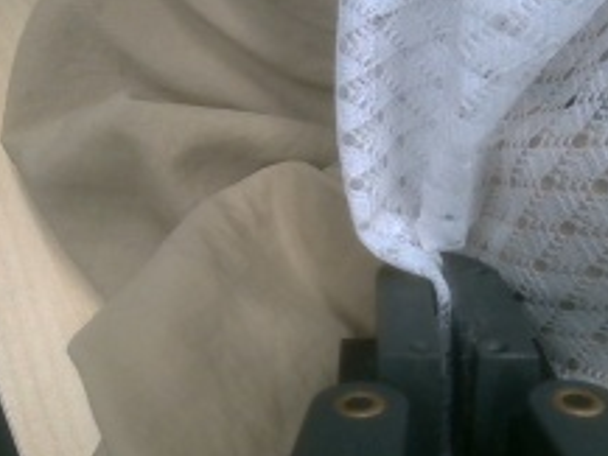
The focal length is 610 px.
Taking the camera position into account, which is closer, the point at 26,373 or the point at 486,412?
the point at 486,412

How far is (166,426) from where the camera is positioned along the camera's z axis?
0.125 meters

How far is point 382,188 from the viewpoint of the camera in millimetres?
95

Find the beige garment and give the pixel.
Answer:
(200,208)

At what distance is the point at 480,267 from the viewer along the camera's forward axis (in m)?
0.097

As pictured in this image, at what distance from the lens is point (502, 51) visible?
0.087 m

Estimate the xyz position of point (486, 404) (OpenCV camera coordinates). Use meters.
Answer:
(0.023, 0.022, 0.073)

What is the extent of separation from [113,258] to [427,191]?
91 millimetres

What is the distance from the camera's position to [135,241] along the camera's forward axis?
15.5cm

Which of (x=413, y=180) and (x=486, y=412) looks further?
(x=413, y=180)

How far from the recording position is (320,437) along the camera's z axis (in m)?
0.063

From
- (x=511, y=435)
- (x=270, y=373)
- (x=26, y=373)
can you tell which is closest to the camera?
(x=511, y=435)

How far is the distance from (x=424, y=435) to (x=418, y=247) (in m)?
0.034

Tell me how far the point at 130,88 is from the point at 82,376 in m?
0.076

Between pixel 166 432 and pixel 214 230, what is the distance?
45 millimetres

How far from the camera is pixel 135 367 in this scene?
0.131 m

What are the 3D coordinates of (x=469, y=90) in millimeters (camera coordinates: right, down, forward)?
(25, -21, 90)

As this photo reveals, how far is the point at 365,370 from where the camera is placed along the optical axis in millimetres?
85
